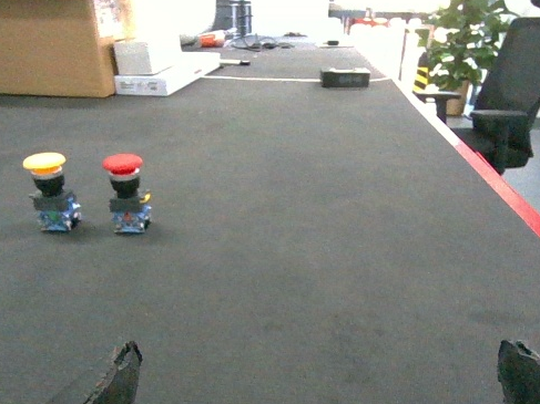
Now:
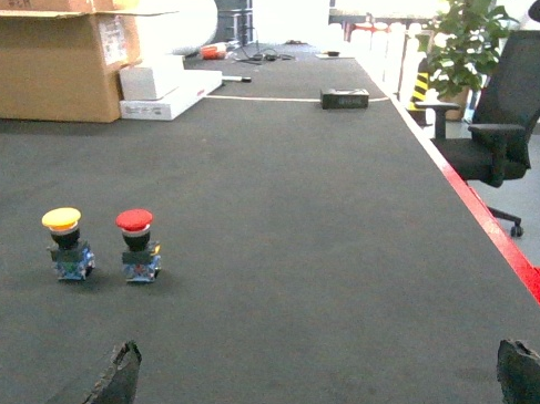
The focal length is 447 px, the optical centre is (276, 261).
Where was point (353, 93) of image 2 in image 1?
[353, 71]
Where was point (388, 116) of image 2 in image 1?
[390, 93]
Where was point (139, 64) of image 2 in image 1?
[134, 39]
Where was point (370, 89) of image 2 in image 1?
[371, 70]
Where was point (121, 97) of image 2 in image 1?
[116, 72]
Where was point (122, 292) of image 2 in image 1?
[109, 242]
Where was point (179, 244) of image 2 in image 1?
[171, 200]
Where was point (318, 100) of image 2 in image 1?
[318, 80]
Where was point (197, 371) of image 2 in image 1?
[188, 313]
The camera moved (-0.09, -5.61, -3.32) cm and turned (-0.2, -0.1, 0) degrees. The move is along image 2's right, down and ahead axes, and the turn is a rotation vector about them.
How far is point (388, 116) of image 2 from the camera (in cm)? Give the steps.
In image 1: (390, 93)
Lens distortion: small
Without the rotation = (390, 93) rotated by (0.2, 0.1, 0) degrees = (391, 91)
Shift in y = 91 - 116 = -25 px
Pixels from centre = 91 - 261 = -170 px
Depth = (focal length * move down - pixels from centre * move ahead) / shift = (447 * (-5.61) - (-170) * (-3.32)) / (-25) = (-2507.67 - 564.4) / (-25) = -3072.07 / (-25) = 122.9 cm
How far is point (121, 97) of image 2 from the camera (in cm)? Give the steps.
In image 1: (116, 72)
Lens distortion: small
Without the rotation = (116, 72) rotated by (0.2, 0.1, 0) degrees = (117, 70)
Shift in y = 70 - 97 = -27 px
Pixels from centre = 70 - 261 = -191 px
Depth = (focal length * move down - pixels from centre * move ahead) / shift = (447 * (-5.61) - (-191) * (-3.32)) / (-27) = (-2507.67 - 634.12) / (-27) = -3141.79 / (-27) = 116.4 cm
